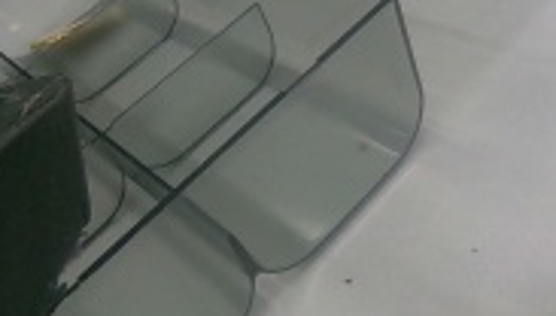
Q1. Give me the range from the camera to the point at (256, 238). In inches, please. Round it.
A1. It's 6 inches away.

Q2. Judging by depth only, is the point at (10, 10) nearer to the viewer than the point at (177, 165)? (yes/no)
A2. No

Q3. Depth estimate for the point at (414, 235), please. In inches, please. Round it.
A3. I'd say 6 inches.

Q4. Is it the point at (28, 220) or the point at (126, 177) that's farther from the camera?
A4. The farther one is the point at (126, 177).

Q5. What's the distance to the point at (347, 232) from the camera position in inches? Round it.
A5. It's 6 inches away.

